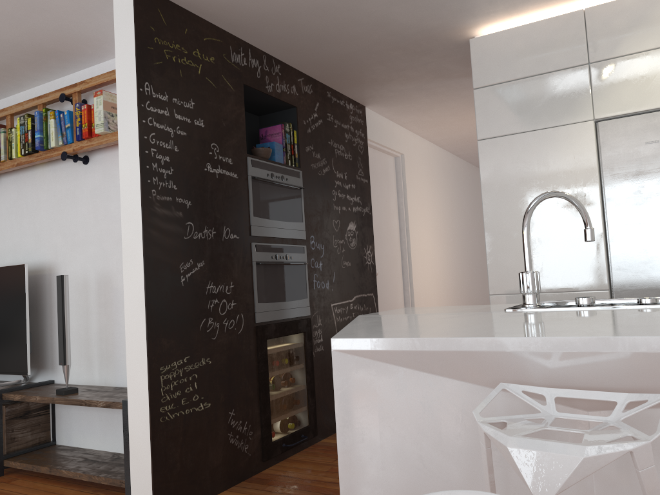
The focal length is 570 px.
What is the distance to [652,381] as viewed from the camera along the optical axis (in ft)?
4.22

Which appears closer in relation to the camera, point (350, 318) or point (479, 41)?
point (479, 41)

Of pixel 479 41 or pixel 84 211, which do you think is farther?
pixel 84 211

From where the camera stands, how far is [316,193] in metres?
4.00

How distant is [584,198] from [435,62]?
1.47m

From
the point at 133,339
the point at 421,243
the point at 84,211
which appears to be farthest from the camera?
the point at 421,243

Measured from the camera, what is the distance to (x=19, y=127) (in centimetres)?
375

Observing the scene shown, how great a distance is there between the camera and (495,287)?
3308 mm

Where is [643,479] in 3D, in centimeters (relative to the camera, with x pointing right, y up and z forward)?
(57, -42, 104)

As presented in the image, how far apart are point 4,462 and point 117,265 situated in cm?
135

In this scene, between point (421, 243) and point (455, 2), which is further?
point (421, 243)

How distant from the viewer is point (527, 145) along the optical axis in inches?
128

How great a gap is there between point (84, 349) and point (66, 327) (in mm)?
345

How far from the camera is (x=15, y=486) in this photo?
321 centimetres

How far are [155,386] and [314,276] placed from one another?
1.52 metres

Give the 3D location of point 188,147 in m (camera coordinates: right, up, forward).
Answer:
(-0.72, 0.51, 2.92)

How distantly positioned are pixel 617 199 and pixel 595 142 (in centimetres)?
33

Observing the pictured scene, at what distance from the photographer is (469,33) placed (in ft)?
11.5

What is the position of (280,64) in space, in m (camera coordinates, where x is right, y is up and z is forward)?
(-0.33, 1.19, 3.73)

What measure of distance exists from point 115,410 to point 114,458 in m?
0.28

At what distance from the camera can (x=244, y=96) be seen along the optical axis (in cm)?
359

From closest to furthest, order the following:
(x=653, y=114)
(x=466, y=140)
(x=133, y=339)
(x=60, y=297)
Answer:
1. (x=133, y=339)
2. (x=653, y=114)
3. (x=60, y=297)
4. (x=466, y=140)

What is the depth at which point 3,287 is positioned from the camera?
3744 mm
